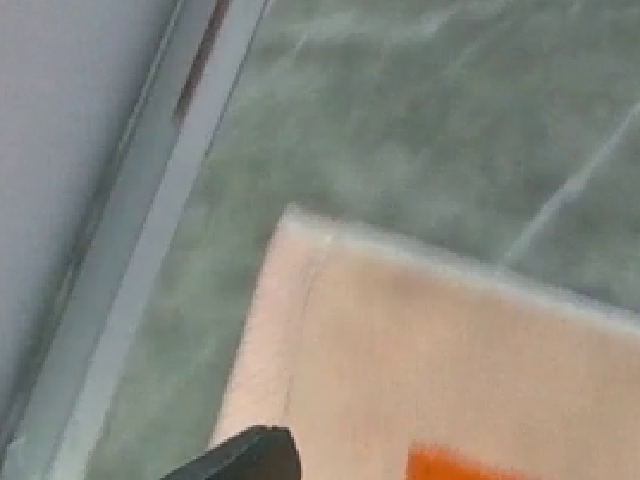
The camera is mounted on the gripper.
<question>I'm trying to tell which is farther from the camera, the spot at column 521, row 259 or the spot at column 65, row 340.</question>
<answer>the spot at column 65, row 340</answer>
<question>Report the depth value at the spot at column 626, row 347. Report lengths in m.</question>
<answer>roughly 0.279 m</answer>
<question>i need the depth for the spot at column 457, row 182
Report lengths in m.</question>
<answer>roughly 0.288 m</answer>
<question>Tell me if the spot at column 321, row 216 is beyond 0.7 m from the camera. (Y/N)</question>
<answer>N</answer>
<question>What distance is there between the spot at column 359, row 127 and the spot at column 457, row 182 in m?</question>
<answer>roughly 0.030 m</answer>
